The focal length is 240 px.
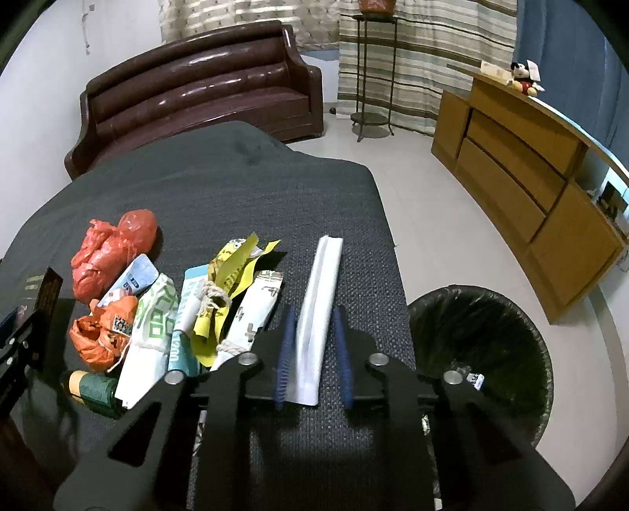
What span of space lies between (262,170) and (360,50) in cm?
171.6

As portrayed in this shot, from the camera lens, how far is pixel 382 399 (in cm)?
6.2

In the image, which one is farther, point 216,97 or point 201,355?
point 216,97

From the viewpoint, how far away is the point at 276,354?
0.082 m

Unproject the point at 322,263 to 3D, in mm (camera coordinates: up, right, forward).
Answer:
(-5, 4, 132)

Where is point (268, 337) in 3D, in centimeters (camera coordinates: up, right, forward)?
(-3.3, -1.9, 9.1)

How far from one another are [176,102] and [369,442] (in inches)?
78.17

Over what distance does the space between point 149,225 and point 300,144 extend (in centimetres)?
151.2

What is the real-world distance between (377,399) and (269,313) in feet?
0.240

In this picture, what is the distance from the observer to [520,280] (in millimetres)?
752

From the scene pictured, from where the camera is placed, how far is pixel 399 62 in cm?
124.5

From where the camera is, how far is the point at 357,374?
0.236 ft

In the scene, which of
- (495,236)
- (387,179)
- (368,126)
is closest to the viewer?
(495,236)

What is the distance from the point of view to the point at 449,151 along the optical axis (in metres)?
1.190

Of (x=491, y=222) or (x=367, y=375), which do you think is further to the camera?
(x=491, y=222)

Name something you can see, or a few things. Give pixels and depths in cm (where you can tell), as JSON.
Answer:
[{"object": "green roll", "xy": [94, 389]}, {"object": "wooden cabinet", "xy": [531, 189]}, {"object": "plant stand", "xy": [370, 119], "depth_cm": 148.2}, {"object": "yellow wrapper", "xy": [236, 267], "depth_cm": 13.0}, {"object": "long white folded wrapper", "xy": [324, 275], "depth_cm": 12.6}, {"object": "black-lined trash bin", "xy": [480, 354], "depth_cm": 25.5}]

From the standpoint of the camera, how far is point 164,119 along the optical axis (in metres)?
1.283

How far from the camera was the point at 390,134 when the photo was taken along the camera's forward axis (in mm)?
1586
